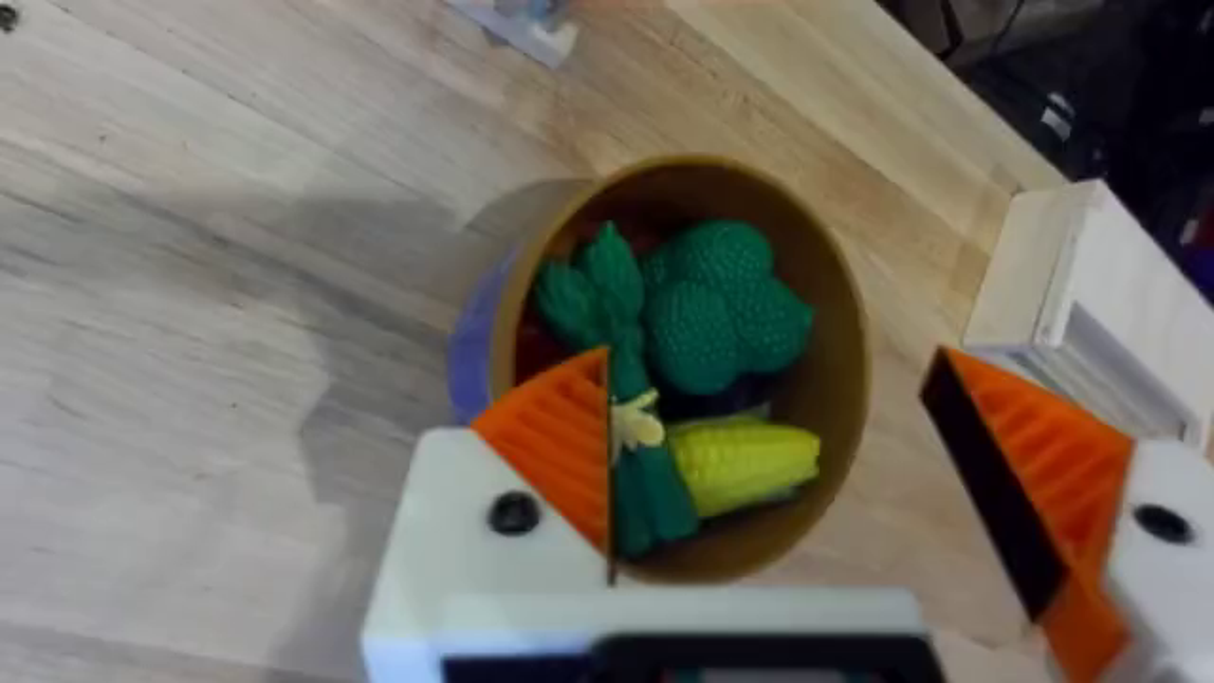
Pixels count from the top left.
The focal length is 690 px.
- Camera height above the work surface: 28 cm.
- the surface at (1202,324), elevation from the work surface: 5 cm.
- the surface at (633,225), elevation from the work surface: 5 cm.
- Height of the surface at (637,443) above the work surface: 9 cm.
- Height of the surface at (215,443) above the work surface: 0 cm.
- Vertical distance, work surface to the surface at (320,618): 0 cm.
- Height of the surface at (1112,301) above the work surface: 5 cm.
